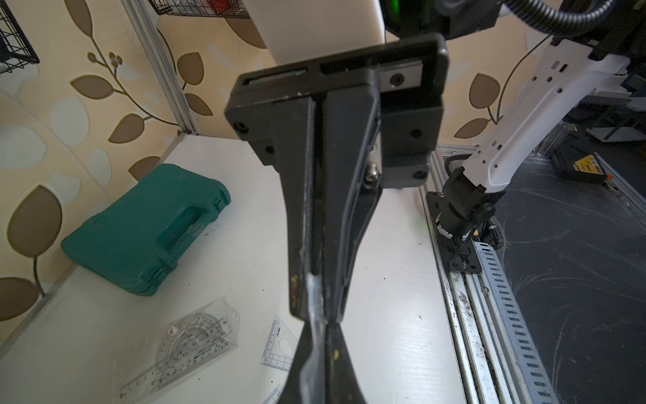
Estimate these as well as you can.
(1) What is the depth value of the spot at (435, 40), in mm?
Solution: About 87 mm.
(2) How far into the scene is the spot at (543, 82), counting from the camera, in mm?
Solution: About 305 mm.
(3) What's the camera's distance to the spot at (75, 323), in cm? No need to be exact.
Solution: About 38 cm.
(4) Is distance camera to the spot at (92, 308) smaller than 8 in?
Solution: Nope.
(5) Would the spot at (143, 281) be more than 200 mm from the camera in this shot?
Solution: Yep.
